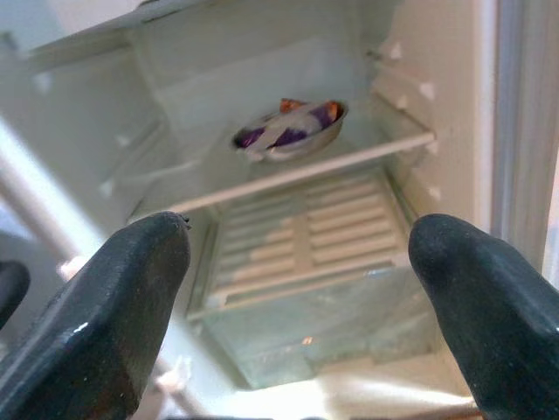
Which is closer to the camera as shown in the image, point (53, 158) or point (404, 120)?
point (53, 158)

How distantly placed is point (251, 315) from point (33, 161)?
0.349m

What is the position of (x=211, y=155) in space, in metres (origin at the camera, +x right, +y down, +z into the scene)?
(-0.087, -0.068, 0.448)

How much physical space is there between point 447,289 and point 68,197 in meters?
0.388

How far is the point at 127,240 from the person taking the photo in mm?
75

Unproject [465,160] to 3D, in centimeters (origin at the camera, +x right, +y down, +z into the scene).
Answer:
(17.7, -4.7, 34.1)

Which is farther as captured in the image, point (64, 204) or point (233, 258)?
point (233, 258)

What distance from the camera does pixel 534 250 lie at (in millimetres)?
290

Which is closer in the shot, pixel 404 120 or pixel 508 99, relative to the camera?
pixel 508 99

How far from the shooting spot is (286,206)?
665mm

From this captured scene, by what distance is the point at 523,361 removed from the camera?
6.1 cm

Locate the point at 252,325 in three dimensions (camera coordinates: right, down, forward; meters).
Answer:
(-0.045, 0.182, 0.560)

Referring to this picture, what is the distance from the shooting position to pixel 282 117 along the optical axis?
0.506 m

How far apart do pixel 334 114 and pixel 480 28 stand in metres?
0.240

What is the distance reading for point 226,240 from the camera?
64.0 cm

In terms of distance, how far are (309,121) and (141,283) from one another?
0.427 m

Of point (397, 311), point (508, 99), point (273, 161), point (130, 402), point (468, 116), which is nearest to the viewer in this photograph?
point (130, 402)

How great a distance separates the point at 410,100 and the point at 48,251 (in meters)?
0.441

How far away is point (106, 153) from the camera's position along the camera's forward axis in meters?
0.448

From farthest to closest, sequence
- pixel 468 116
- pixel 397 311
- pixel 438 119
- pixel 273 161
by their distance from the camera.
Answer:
1. pixel 397 311
2. pixel 273 161
3. pixel 438 119
4. pixel 468 116

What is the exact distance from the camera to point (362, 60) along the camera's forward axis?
1.947 feet

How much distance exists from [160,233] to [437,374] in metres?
0.630

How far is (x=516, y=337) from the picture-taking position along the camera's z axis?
0.204 feet
